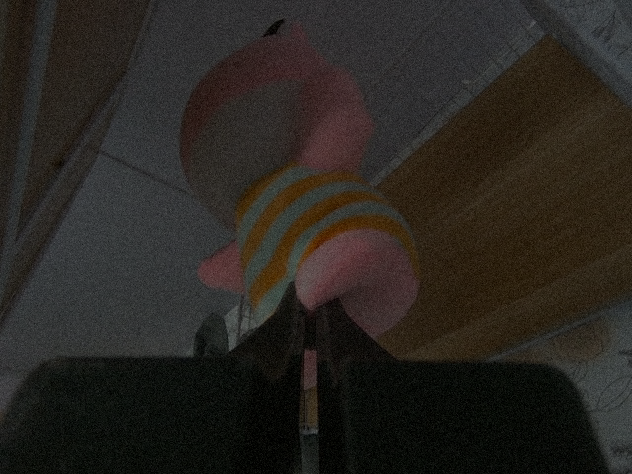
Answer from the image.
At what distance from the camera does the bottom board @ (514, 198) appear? About 10 inches
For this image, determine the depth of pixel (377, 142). About 14 inches
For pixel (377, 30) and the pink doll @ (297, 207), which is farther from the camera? Pixel (377, 30)
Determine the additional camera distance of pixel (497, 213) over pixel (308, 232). About 4 inches
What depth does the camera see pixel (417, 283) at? About 6 inches
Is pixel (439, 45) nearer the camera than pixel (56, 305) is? Yes
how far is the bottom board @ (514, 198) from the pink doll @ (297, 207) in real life About 6 inches
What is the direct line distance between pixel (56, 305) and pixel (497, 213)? About 25 inches
